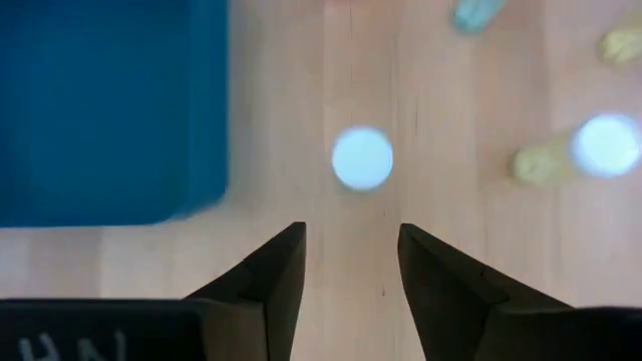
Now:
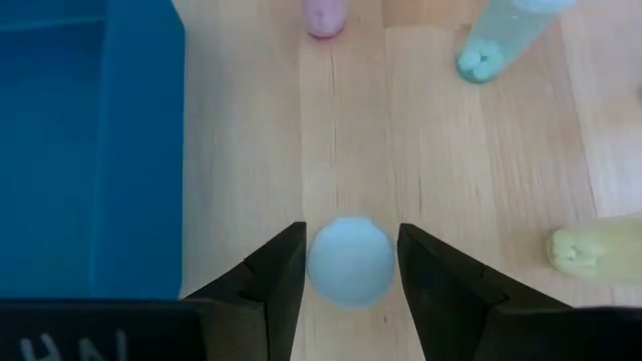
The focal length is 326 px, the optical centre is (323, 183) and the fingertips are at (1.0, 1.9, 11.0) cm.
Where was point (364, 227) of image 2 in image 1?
[371, 136]
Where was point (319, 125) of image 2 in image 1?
[338, 67]
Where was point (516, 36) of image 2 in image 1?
out of view
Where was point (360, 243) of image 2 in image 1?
[368, 145]
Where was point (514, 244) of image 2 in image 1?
[487, 162]
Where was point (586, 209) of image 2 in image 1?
[545, 135]
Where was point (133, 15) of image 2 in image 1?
out of view
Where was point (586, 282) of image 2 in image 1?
[537, 187]
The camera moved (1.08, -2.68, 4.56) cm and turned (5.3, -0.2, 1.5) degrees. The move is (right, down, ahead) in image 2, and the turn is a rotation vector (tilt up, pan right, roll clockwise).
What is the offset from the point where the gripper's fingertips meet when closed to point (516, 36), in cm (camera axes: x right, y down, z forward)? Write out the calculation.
Match in image 1: out of view, so can't triangulate
Estimated depth ≈ 13.4 cm
Right of the camera = (x − centre x) × depth / focal length = (516 − 323) × 13.4 / 326 = 7.9 cm
Down from the camera = (y − centre y) × depth / focal length = (36 − 183) × 13.4 / 326 = -6.0 cm
From the fingertips = (right, down, depth) − fingertips = (7.9, -6.0, 13.4) − (1.0, 1.9, 11.0) = (6.9, -7.9, 2.4) cm
Between the fingers? no
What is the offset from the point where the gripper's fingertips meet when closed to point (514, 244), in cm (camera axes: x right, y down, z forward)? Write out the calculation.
Match in image 1: (487, 162)
Lens distortion: small
Corrected for the turn = (487, 162) rotated by (-5.3, 0.2, -1.5) degrees = (488, 188)
Parallax in y = 188 − 244 = -56 px
Pixels from centre = 188 − 183 = 5 px
Depth = (focal length × move down − pixels from centre × move ahead) / parallax = (326 × (-2.68) − 5 × 4.56) / (-56) = (-873.68 − 22.8) / (-56) = -896.48 / (-56) = 16.0 cm
Right of the camera = (x − centre x) × depth / focal length = (514 − 323) × 16.0 / 326 = 9.4 cm
Down from the camera = (y − centre y) × depth / focal length = (244 − 183) × 16.0 / 326 = 3.0 cm
From the fingertips = (right, down, depth) − fingertips = (9.4, 3.0, 16.0) − (1.0, 1.9, 11.0) = (8.4, 1.1, 5.0) cm
Between the fingers? no
